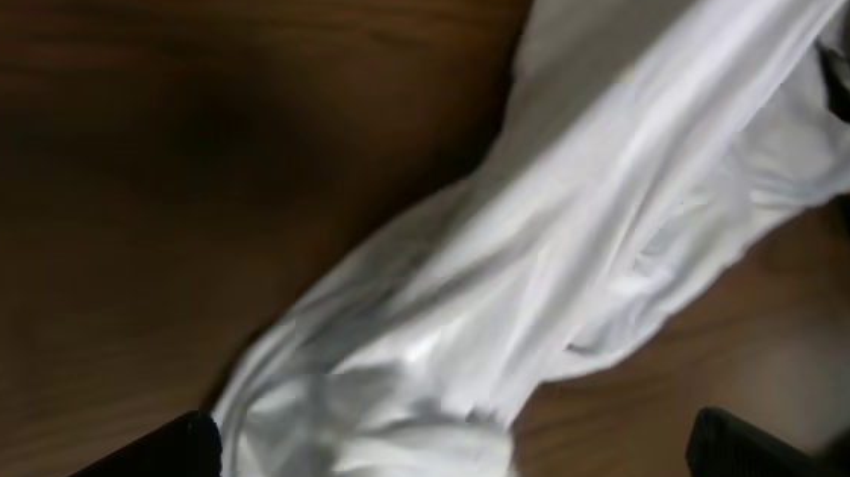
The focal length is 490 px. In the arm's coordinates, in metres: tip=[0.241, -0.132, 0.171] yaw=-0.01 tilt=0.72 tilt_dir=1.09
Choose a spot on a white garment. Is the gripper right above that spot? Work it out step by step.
White garment: pixel (388, 356)
Spot straight below the gripper: (319, 377)
Gap right in the picture: about 0.033 m
Gap up in the picture: about 0.011 m
Picture right, in the arm's axes = (cos(yaw), sin(yaw)) = (cos(-0.01), sin(-0.01)) = (1.000, -0.010)
Picture up, in the arm's axes = (-sin(yaw), cos(yaw)) = (0.010, 1.000)
Move = gap right * picture right + gap up * picture up = 0.033 * (1.000, -0.010) + 0.011 * (0.010, 1.000) = (0.033, 0.011) m
Target = tip + move = (0.241, -0.132) + (0.033, 0.011) = (0.274, -0.121) m
Distance to move = sqrt(0.033^2 + 0.011^2) = 0.035 m
Lined up (within 0.02 m)? 0.035 >= 0.02, so no
